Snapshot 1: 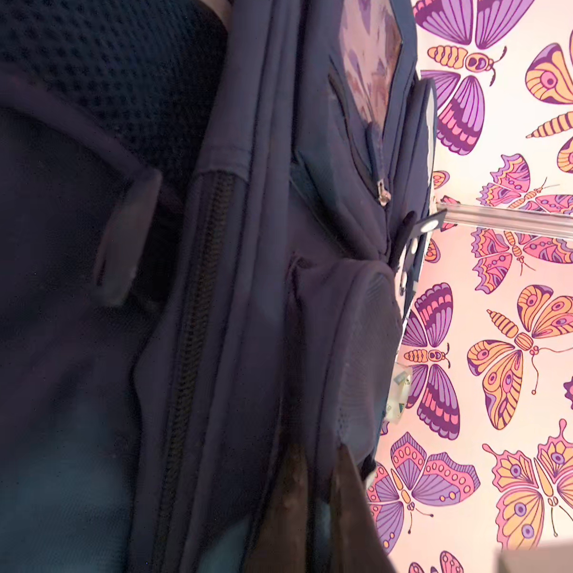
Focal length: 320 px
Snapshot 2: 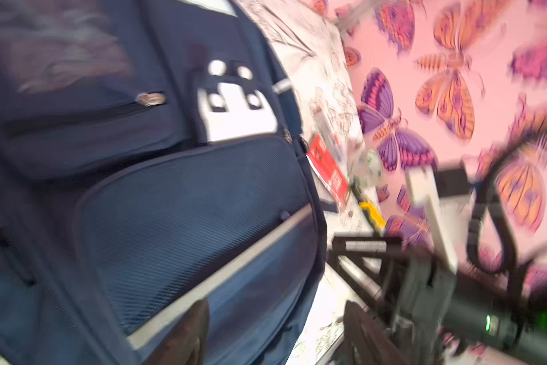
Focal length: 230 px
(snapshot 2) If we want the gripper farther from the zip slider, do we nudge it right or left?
right
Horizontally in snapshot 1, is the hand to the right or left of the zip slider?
left
